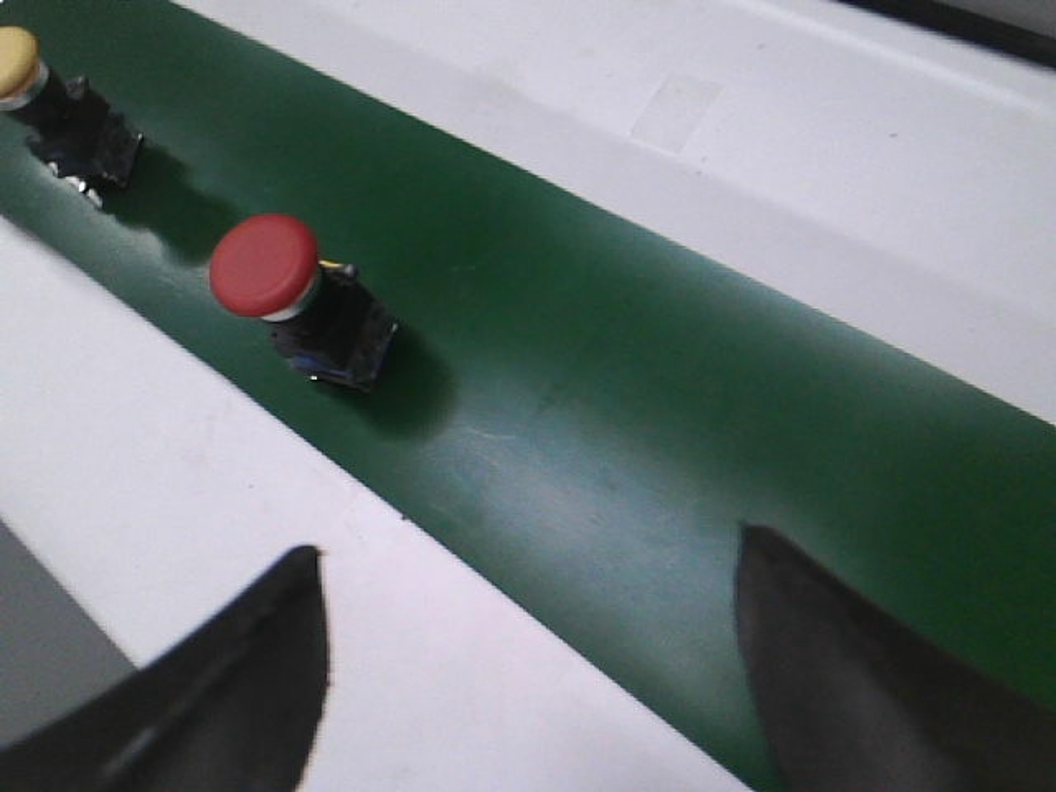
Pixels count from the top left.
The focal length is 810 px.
(1) The red button at (266,263): how wide?
Solution: 3.6 cm
(2) Quick one: the yellow button at (23,42) or the green conveyor belt at (596,400), which is farther out from the camera?
Solution: The yellow button
(3) Not the pixel distance, the real one: how far is the red button at (266,263) from the yellow button at (23,42)?
Solution: 19.4 cm
(4) What's the distance from my viewpoint to the red button at (266,263)?
Solution: 26.0 cm
